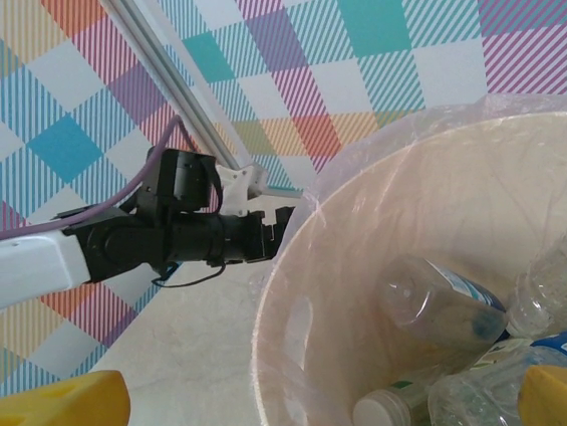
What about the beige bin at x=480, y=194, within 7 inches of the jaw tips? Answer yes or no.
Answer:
no
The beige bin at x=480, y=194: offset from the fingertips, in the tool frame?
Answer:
4.8 inches to the right, 1.1 inches down, 8.6 inches forward
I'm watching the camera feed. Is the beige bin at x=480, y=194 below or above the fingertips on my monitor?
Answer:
above
